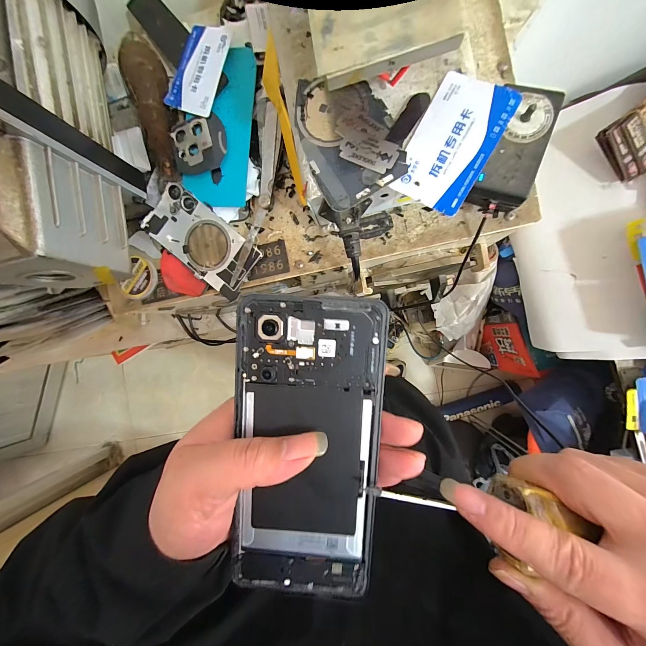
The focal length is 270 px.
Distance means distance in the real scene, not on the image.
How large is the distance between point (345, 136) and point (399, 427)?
0.665 feet

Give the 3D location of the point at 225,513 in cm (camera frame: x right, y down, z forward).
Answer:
(-4.7, 9.1, 13.1)

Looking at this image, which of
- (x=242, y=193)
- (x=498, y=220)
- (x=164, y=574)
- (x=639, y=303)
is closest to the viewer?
(x=164, y=574)

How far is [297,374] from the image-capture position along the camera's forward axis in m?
0.14

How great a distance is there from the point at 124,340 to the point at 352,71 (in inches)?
27.50

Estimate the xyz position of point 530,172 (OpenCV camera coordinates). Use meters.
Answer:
(0.169, -0.123, 0.223)

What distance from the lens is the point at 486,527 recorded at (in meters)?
0.13

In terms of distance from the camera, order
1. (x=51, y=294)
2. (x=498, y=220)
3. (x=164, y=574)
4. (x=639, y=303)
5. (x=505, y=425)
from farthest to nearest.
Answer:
1. (x=505, y=425)
2. (x=639, y=303)
3. (x=51, y=294)
4. (x=498, y=220)
5. (x=164, y=574)

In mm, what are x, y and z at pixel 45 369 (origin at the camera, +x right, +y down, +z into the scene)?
(-1432, 239, 1414)

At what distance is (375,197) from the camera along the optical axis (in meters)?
0.24

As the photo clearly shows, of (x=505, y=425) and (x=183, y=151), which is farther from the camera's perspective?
(x=505, y=425)

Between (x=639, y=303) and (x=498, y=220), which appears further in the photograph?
(x=639, y=303)

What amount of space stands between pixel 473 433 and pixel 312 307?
1303mm

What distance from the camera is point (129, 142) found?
0.30 metres

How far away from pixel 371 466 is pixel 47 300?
589 mm

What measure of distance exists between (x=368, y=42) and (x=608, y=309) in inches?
31.02

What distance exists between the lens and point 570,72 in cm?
59.4

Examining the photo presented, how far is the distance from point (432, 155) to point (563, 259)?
0.69 m

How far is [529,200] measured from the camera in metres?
0.26

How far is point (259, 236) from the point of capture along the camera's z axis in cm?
29.4

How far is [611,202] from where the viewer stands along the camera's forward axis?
1.960 feet

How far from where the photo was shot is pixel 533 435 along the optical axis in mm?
827

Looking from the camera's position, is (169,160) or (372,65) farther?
(169,160)
